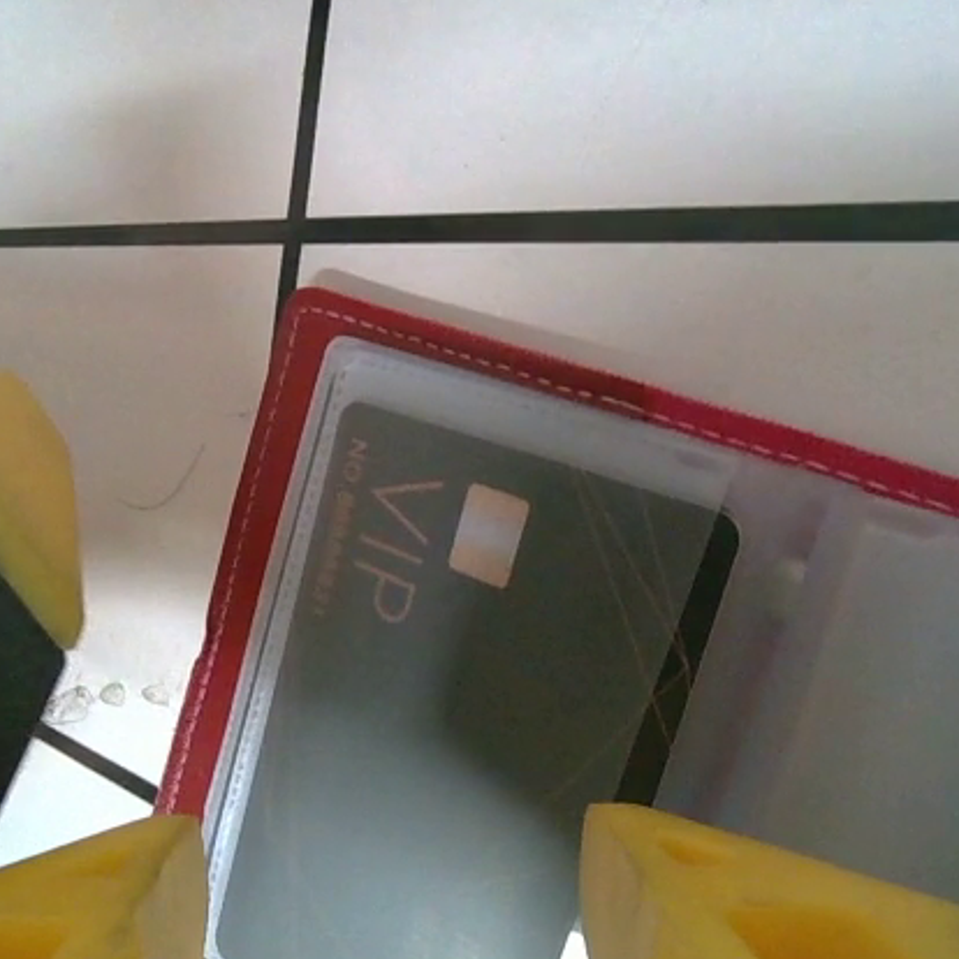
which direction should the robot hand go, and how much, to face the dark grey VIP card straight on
It needs 1.1 centimeters to the right and 0.9 centimeters up.
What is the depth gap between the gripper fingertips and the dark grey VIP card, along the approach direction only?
It's 2.5 centimeters.
